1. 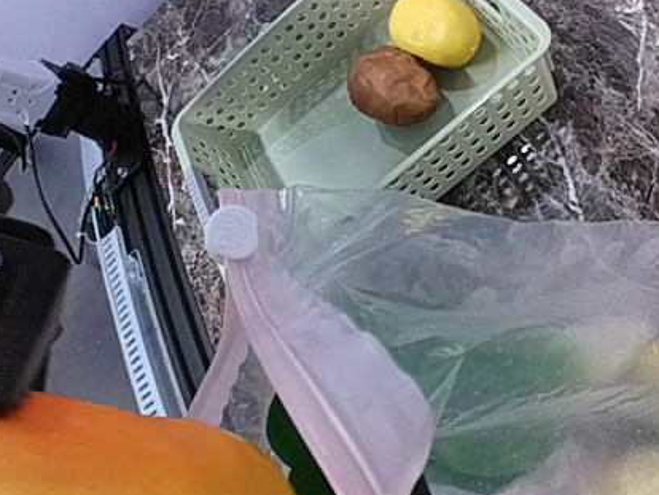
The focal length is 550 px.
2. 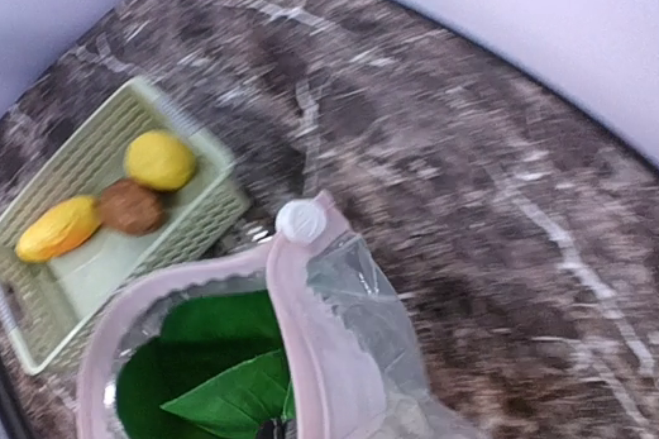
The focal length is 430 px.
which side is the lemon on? left
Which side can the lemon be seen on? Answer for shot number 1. right
